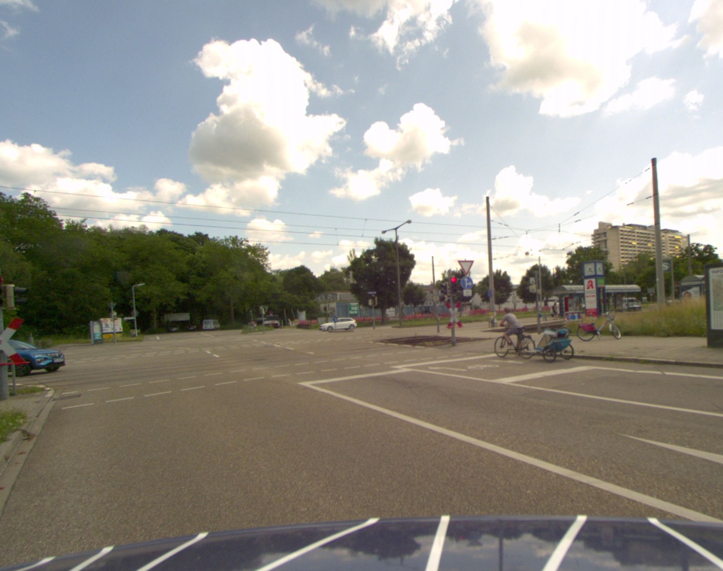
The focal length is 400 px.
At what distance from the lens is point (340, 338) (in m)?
29.4

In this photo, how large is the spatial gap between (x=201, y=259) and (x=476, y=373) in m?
76.8

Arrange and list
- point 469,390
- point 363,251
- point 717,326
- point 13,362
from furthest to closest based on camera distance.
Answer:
1. point 363,251
2. point 13,362
3. point 717,326
4. point 469,390

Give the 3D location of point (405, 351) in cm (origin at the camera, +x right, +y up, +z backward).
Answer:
(211, -301, -1813)

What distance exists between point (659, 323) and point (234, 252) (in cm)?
7569

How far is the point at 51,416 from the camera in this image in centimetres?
1007

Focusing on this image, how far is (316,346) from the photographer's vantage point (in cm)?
2405

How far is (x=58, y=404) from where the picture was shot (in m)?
11.7

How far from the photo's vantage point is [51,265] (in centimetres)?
7185

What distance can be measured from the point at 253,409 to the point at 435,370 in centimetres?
547

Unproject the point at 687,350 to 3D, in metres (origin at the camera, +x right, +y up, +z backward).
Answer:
(9.68, -1.89, -10.20)

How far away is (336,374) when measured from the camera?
12286 mm

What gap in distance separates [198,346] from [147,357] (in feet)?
18.1

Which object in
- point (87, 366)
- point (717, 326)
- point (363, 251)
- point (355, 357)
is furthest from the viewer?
point (363, 251)

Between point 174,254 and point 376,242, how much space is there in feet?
139

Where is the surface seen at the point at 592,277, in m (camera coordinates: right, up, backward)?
(12.53, 0.50, -19.87)

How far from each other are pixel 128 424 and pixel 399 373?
6.03 m

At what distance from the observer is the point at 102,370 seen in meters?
19.4

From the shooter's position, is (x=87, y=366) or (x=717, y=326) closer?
(x=717, y=326)

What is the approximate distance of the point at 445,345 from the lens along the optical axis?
2093 centimetres

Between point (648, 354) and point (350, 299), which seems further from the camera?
point (350, 299)

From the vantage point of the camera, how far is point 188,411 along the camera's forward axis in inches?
344

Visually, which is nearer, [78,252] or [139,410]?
[139,410]
